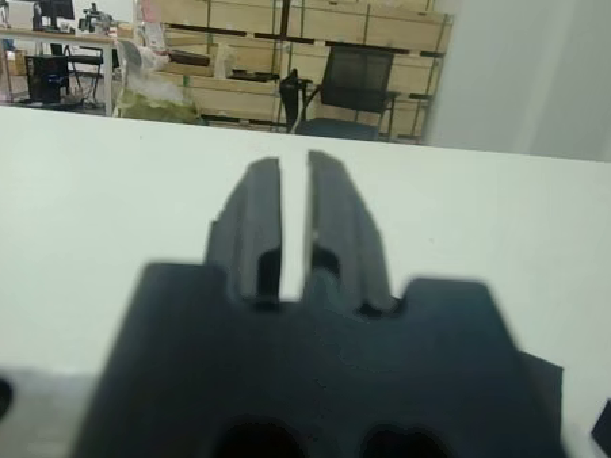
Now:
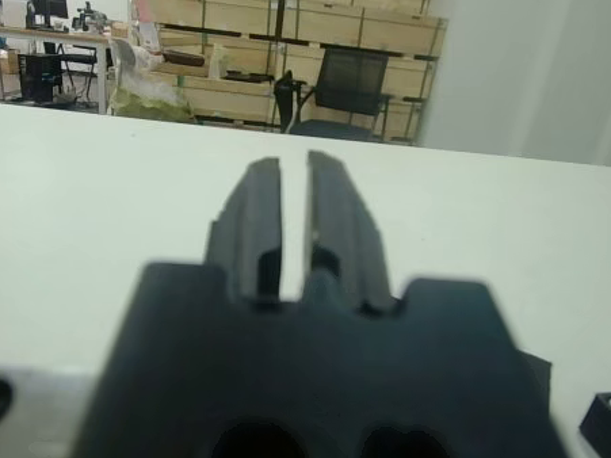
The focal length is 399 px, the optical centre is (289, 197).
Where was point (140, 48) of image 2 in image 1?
[145, 48]
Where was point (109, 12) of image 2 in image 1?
[114, 13]
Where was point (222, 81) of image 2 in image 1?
[228, 81]
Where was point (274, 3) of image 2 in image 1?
[279, 1]
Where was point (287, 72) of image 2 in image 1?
[293, 71]
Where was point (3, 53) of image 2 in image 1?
[10, 55]
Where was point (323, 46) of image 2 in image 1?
[328, 44]
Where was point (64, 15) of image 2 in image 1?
[70, 16]
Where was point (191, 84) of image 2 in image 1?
[197, 84]
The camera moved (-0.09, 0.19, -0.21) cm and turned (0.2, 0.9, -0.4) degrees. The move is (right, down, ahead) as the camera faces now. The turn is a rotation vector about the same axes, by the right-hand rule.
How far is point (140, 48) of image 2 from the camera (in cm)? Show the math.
In image 1: (145, 48)
Lens distortion: small
With the camera's turn undone = (145, 48) rotated by (-0.2, -0.9, 0.4) degrees = (139, 48)
Disparity in x = 139 - 140 = -1 px, too small to triangulate
Depth ≈ 225.5 cm
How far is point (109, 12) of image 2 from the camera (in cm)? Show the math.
In image 1: (114, 13)
Lens distortion: small
With the camera's turn undone = (114, 13) rotated by (-0.2, -0.9, 0.4) degrees = (108, 12)
Disparity in x = 108 - 109 = -1 px, too small to triangulate
Depth ≈ 318.6 cm
